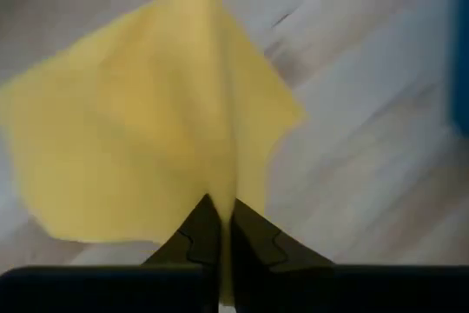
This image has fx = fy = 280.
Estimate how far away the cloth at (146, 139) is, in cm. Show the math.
Physical span ~ 15.6 cm
Edge pixels: (28, 206), (272, 69)
Apparent span = sqrt((272 - 28)**2 + (206 - 69)**2) = 280 px
Distance from the camera = focal length * physical span / apparent span = 280 * 15.6 / 280 = 15.6 cm
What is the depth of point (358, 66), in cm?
17.9
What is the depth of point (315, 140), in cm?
17.2
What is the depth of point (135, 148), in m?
0.153
